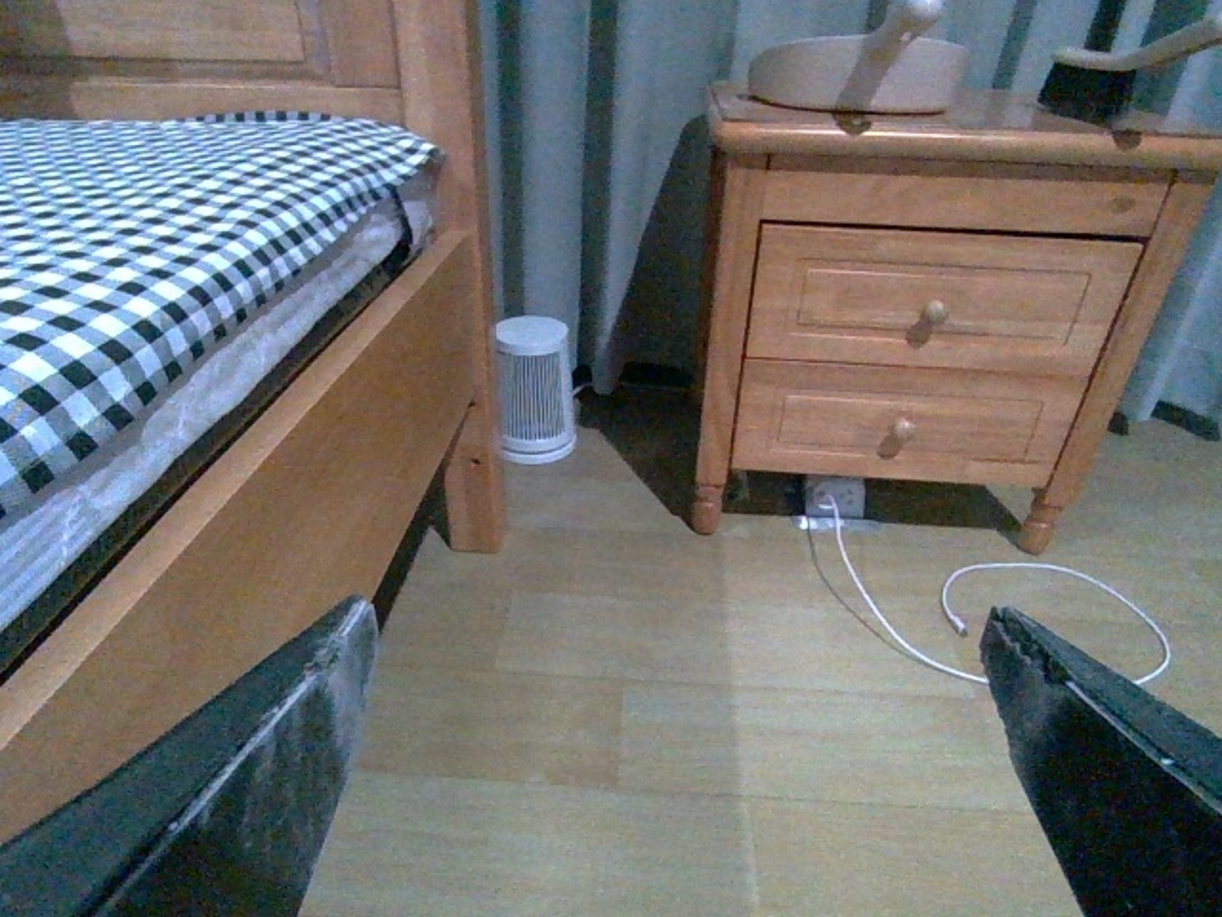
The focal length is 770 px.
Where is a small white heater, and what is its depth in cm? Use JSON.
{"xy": [537, 388], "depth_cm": 96.8}
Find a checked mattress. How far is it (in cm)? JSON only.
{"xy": [155, 251], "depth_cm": 36.4}
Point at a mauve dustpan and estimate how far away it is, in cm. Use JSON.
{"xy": [860, 71], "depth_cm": 71.0}
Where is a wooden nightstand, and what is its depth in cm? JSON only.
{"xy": [936, 325], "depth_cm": 79.7}
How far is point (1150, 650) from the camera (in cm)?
80.1
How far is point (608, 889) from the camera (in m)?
0.60
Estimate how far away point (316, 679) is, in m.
0.08
